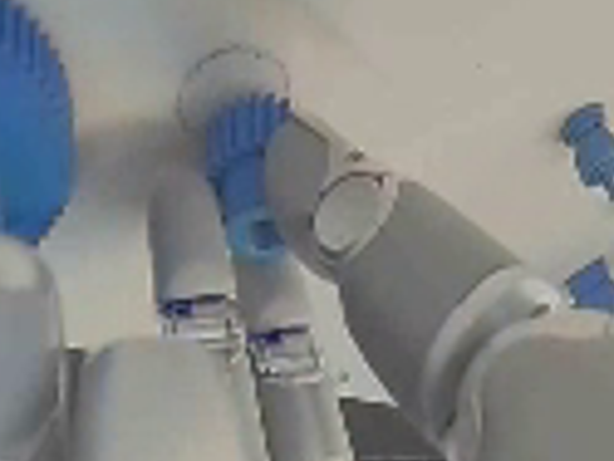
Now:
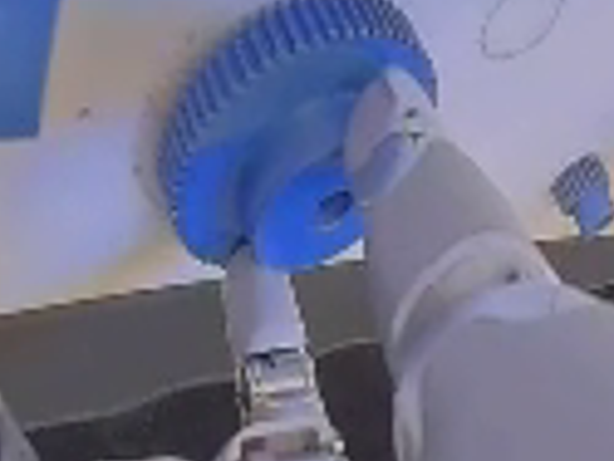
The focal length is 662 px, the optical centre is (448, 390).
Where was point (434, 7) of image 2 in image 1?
[101, 40]
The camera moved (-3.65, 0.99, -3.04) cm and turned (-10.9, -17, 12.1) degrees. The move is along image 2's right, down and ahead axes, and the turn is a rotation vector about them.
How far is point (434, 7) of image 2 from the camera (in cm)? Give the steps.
Same point in image 1: (101, 40)
Lens distortion: too large to triangulate
Depth by eye ≈ 13.0 cm
